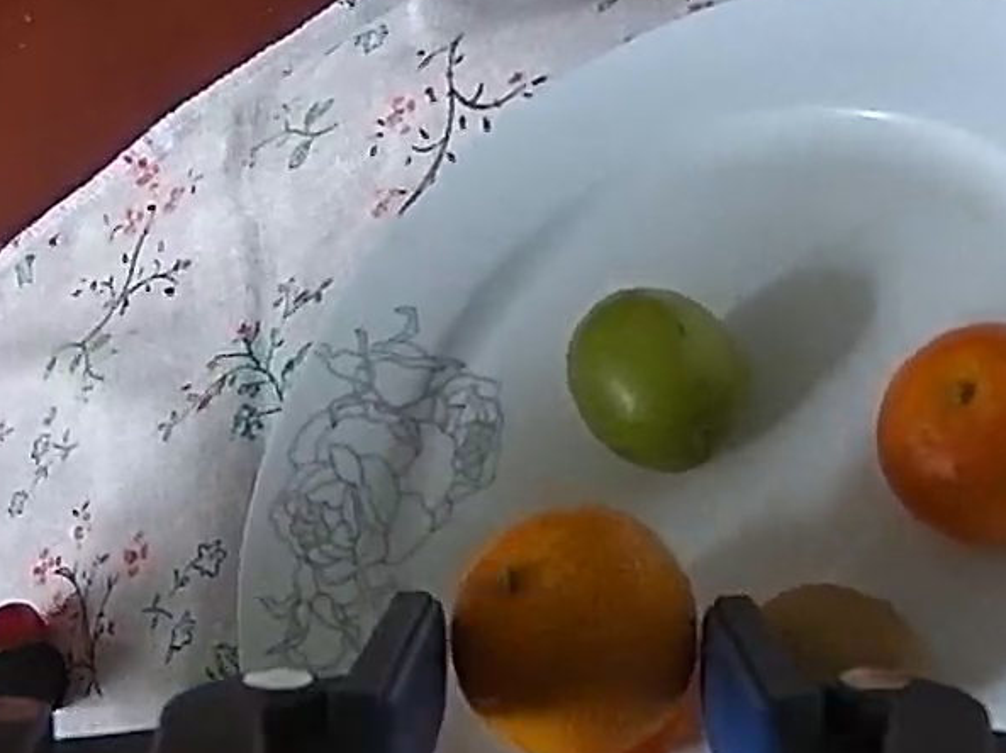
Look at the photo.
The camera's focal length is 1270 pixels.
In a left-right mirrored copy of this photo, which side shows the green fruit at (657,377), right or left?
left
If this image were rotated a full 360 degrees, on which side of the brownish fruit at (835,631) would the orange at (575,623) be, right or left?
left
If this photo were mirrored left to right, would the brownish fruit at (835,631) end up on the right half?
no
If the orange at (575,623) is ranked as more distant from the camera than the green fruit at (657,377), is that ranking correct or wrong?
wrong
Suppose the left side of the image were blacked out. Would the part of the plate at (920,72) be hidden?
no
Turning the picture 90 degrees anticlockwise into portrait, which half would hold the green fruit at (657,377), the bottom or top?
top
